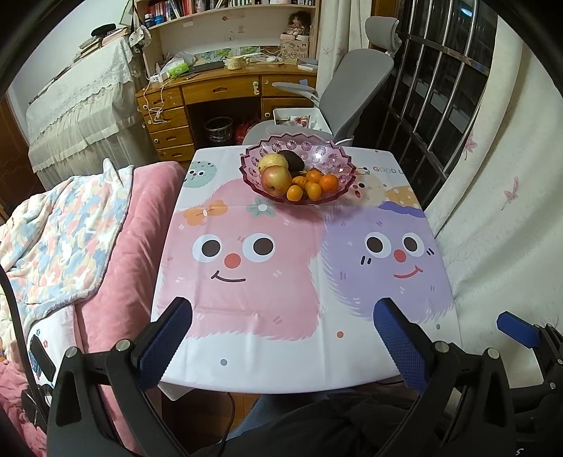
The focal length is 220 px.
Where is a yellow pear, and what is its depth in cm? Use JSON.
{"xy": [273, 162], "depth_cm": 47.3}
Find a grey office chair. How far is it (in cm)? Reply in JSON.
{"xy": [352, 81], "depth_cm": 67.7}
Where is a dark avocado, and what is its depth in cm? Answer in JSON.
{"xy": [294, 160], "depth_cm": 52.8}
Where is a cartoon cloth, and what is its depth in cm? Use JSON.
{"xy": [282, 267], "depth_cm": 42.6}
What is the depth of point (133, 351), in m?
0.064
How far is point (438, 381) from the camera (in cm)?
4.8
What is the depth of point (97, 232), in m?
0.605
